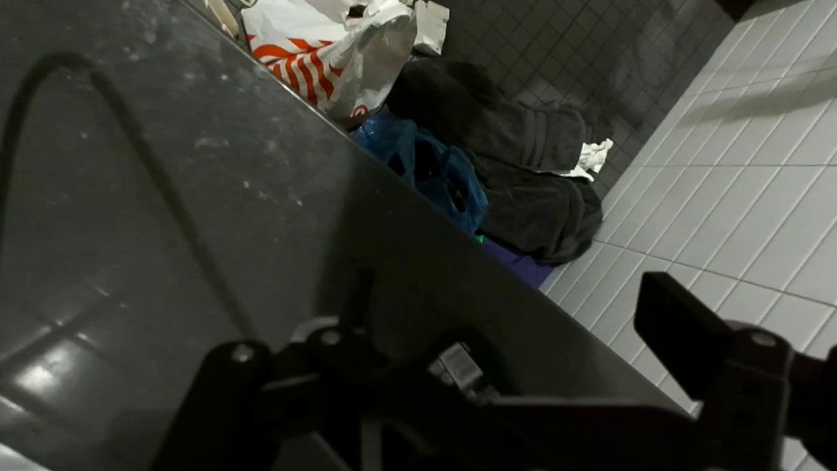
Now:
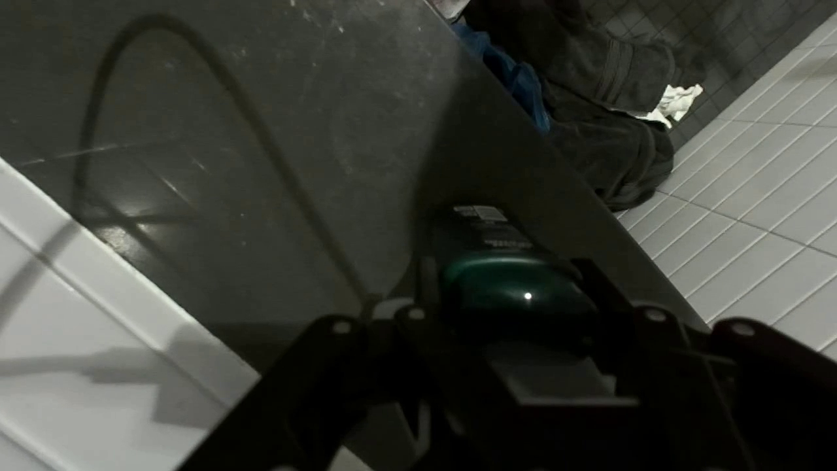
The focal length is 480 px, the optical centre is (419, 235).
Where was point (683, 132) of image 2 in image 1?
[604, 182]
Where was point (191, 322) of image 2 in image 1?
out of view
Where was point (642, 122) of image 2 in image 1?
[567, 179]
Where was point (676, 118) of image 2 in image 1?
[595, 170]
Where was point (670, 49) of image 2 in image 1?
[578, 111]
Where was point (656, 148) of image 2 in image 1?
[584, 200]
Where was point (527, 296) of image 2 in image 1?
out of view
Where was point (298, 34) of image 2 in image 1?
[257, 213]
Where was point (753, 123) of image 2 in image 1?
[663, 168]
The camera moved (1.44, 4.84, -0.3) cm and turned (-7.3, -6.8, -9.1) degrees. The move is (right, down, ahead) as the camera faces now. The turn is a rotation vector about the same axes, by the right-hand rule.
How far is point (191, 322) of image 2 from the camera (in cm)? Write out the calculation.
Same point in image 1: out of view, so can't triangulate
Estimated depth ~ 27.6 cm
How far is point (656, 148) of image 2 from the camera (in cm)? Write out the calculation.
Same point in image 1: (584, 200)
Lens distortion: small
Corrected for the turn = (584, 200) rotated by (7.3, 6.8, 9.1) degrees = (662, 168)
Parallax in y = 168 - 148 = 20 px
Pixels from centre = 168 - 235 = -67 px
Depth = (focal length * move down - pixels from centre * move ahead) / parallax = (480 * 4.84 - (-67) * (-0.3)) / 20 = (2323.2 - 20.1) / 20 = 2303.1 / 20 = 115.2 cm
